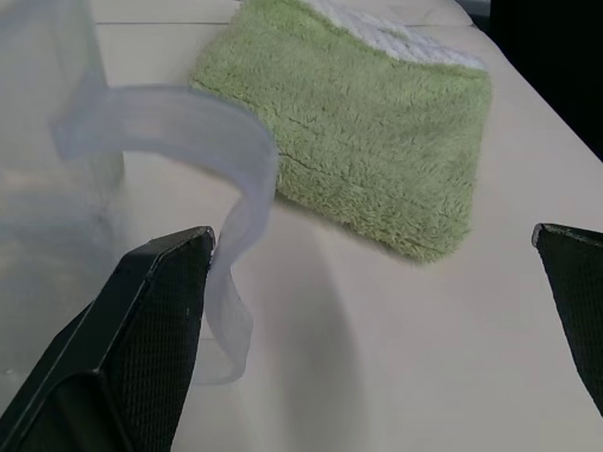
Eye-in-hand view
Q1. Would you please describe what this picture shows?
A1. A translucent plastic container with a curved handle and a fluffy green cloth with a white edge are on a white surface, with black gripper fingers at the sides of the view.

Q2. How much distance lies between pixel <369, 444> and the green cloth seen at <358, 158>, point to point (centimetres)? Digits only.
A2. 10.3

Q3. Compute the depth of the green cloth seen at <358, 158> in camera coordinates. I need it in centimetres. Digits only.
A3. 18.5

Q4. Tell me the distance from the viewpoint to pixel <335, 92>. I need it in centimetres. Digits only.
A4. 20.0

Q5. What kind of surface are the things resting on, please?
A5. A smooth white surface

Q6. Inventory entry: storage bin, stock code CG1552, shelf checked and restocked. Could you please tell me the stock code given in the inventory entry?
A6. CG1552

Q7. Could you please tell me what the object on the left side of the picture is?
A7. It is a translucent plastic container with a curved handle, which looks like a jug or a cup.

